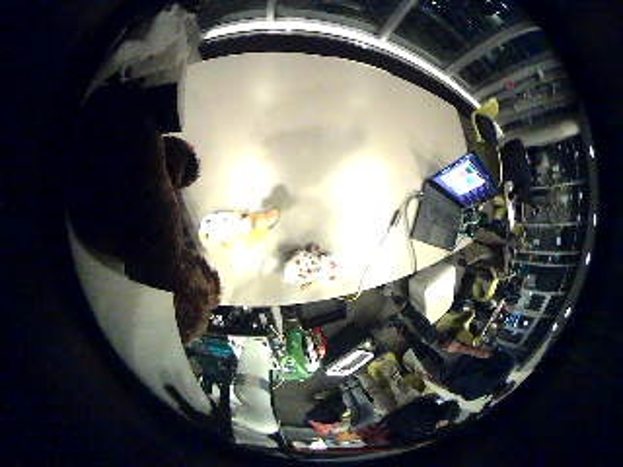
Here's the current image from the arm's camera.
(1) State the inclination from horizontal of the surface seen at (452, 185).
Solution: 70 degrees
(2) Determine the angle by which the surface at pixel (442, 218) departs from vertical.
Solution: 89 degrees
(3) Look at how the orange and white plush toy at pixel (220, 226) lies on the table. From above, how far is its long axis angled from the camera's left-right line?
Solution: 3 degrees
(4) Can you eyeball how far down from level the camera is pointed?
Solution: 76 degrees
